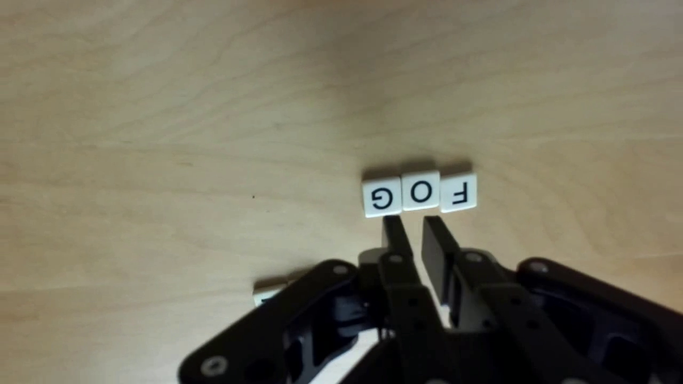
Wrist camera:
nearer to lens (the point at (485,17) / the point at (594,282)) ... point at (594,282)
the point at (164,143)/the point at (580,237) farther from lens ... point at (580,237)
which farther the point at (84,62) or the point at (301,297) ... point at (84,62)
